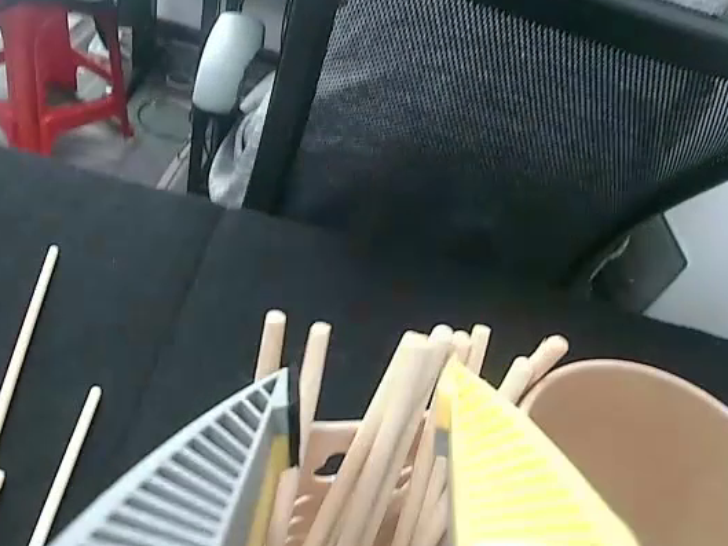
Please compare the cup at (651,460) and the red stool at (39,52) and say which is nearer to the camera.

The cup, by the look of it.

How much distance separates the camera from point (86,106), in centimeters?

Roughly 149.1 cm.

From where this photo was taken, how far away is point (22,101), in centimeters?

Point (22,101) sits about 137.5 cm away.

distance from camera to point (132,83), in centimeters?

Roughly 178.8 cm from the viewpoint.

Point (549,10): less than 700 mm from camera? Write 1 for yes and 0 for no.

1

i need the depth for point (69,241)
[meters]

Estimated at 0.402 m.

